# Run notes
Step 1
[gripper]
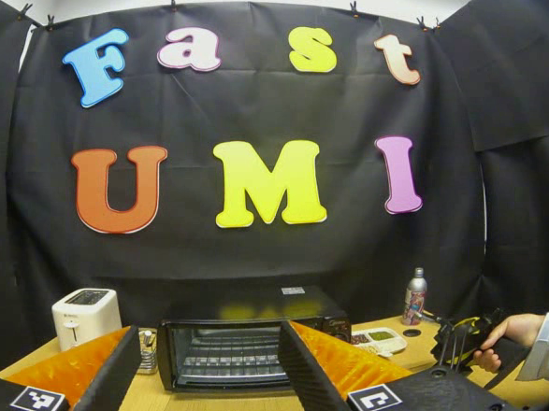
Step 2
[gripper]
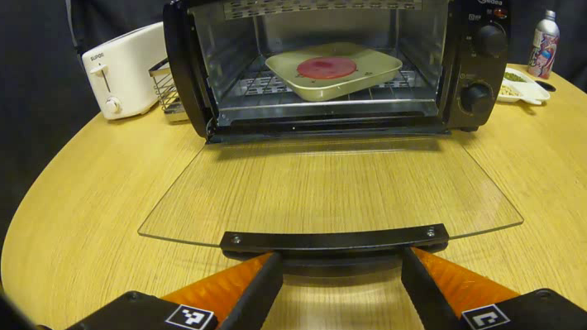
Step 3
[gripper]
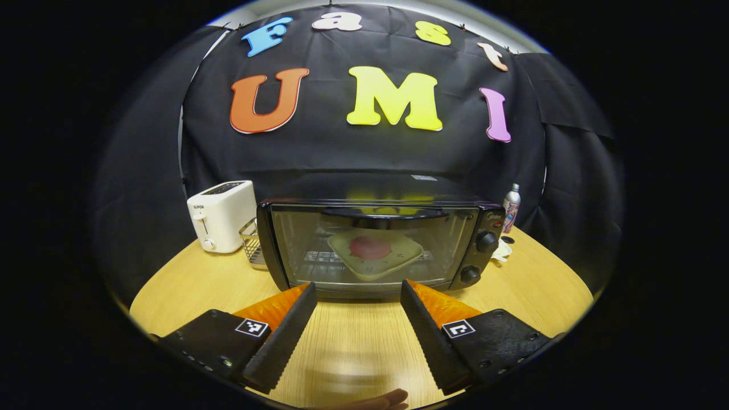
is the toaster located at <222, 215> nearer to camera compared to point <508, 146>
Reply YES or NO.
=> YES
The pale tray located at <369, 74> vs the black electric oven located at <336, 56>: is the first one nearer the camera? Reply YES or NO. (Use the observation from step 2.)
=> YES
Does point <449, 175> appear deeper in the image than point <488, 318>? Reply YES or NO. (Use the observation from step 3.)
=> YES
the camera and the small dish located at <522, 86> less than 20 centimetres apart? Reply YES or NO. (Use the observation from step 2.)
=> NO
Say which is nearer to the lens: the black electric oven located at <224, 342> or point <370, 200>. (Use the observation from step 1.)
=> the black electric oven located at <224, 342>
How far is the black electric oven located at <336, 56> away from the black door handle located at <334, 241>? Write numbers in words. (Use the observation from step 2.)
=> twenty-seven centimetres
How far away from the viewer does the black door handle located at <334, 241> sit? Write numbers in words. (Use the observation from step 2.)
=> fifteen centimetres
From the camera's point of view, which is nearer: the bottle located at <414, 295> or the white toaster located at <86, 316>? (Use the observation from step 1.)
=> the white toaster
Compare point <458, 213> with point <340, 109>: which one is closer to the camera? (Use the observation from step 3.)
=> point <458, 213>
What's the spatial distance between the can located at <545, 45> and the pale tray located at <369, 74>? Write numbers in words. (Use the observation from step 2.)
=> forty-three centimetres
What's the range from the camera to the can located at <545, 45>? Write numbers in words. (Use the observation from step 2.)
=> twenty-eight centimetres
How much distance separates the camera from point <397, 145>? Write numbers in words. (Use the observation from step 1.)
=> ninety-three centimetres
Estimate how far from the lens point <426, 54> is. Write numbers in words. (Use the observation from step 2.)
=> twenty-three centimetres
